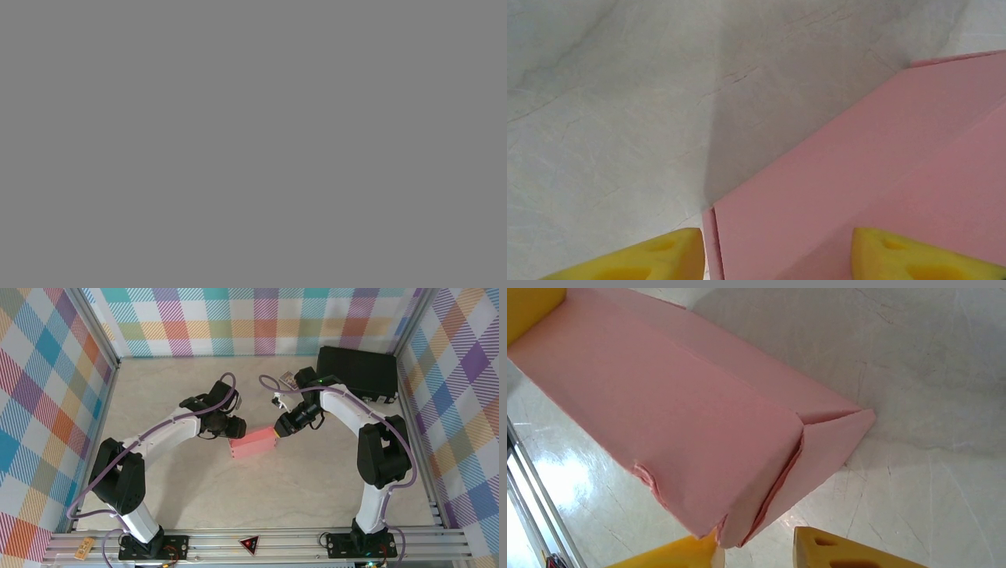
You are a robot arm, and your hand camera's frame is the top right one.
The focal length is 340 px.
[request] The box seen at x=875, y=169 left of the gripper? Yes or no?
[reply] No
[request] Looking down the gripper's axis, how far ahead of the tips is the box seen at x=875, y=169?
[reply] About 26 mm along the axis.
